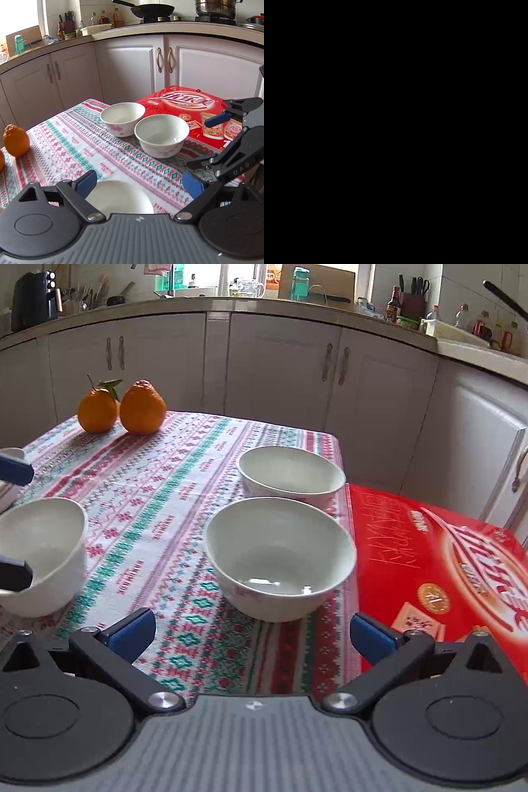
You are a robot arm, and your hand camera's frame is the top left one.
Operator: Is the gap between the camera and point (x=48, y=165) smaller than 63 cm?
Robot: Yes
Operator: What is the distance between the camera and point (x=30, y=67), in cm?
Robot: 75.1 cm
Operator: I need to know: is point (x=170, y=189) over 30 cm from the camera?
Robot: No
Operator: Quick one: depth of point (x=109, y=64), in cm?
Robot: 105.4 cm
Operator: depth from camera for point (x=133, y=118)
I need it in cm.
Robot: 40.2 cm
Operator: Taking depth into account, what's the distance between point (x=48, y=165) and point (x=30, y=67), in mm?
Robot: 812 mm
